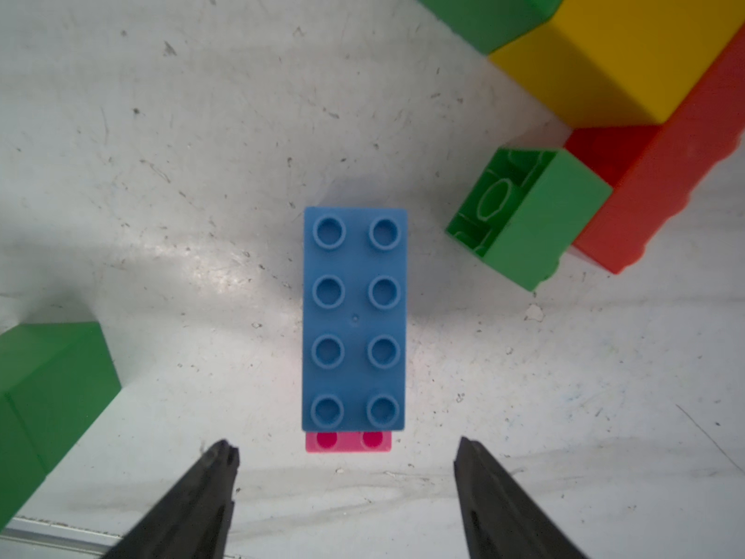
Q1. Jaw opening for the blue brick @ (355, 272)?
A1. 3.0 centimeters or so.

